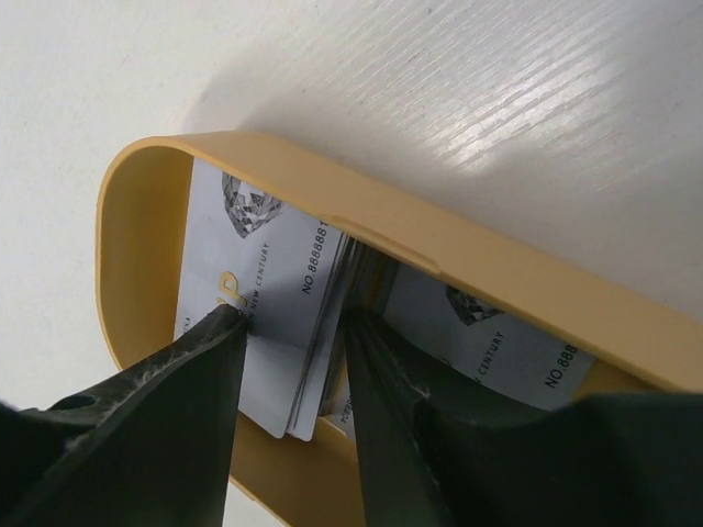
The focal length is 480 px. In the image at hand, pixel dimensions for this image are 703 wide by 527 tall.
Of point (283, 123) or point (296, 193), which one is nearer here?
point (296, 193)

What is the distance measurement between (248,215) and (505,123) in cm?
7.3

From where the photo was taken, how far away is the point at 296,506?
0.15m

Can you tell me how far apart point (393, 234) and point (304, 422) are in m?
0.08

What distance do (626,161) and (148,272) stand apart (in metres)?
0.15

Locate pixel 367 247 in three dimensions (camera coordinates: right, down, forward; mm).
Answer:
(4, -4, 130)

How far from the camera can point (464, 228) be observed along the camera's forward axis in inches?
4.80

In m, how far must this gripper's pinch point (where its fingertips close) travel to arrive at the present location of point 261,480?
0.05

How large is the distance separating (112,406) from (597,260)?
0.11 m

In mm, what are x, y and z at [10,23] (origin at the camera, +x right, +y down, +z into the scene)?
(-163, -115, 208)

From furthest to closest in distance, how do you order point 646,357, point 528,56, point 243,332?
point 243,332 > point 528,56 > point 646,357

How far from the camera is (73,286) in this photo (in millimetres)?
246

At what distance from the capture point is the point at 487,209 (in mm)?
131

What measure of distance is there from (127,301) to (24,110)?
13.6 centimetres

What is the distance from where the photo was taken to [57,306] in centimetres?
26.1

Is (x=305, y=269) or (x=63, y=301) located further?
(x=63, y=301)

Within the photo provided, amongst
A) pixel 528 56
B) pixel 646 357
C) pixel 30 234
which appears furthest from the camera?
pixel 30 234

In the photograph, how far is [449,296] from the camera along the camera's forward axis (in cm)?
13.7

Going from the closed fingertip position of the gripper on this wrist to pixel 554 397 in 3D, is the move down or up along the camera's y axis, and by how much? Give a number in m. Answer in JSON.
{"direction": "down", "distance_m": 0.018}

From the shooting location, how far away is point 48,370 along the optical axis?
29.0 centimetres

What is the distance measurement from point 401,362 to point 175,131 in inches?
5.17

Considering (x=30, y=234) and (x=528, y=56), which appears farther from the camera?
(x=30, y=234)

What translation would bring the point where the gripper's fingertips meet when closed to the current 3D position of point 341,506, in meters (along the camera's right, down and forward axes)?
(0.014, 0.060, 0.003)

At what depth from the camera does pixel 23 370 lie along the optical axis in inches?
12.23

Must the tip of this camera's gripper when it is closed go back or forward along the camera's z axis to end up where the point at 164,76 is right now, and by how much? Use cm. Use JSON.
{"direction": "forward", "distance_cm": 2.3}

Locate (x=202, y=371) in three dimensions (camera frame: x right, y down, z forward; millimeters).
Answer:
(-30, 22, 92)

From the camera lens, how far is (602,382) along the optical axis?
0.13 m
